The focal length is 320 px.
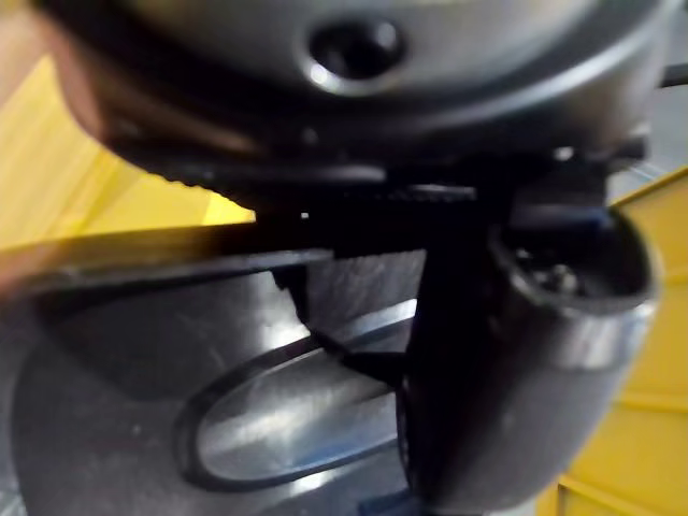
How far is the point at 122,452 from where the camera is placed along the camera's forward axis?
0.216 ft

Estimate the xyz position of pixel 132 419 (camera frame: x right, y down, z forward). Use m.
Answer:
(-0.048, 0.030, 0.067)

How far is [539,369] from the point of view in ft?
0.155

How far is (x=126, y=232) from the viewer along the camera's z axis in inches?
2.36

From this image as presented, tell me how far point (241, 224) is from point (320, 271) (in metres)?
0.024

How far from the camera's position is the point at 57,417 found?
0.195ft

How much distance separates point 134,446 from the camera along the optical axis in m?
0.067

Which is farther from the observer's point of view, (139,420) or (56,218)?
(56,218)

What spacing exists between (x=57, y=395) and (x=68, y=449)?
11mm

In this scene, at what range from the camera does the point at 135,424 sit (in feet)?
0.221

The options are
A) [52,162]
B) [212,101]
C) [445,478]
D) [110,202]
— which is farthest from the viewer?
[110,202]

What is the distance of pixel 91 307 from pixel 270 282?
0.033m

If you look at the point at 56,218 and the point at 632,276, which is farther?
the point at 56,218

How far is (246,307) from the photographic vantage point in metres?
0.073

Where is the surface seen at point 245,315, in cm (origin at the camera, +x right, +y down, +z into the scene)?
(-2.6, 0.9, 7.3)

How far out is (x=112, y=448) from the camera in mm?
65

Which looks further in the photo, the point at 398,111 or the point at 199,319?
the point at 199,319

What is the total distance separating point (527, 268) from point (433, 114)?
27 mm

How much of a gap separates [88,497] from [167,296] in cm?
4.4

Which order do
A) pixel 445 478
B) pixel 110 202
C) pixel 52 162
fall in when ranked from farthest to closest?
pixel 110 202
pixel 52 162
pixel 445 478

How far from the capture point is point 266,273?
69mm

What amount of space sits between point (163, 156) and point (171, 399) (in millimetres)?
51

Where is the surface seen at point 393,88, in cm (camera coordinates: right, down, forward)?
(0.5, -2.6, 4.4)
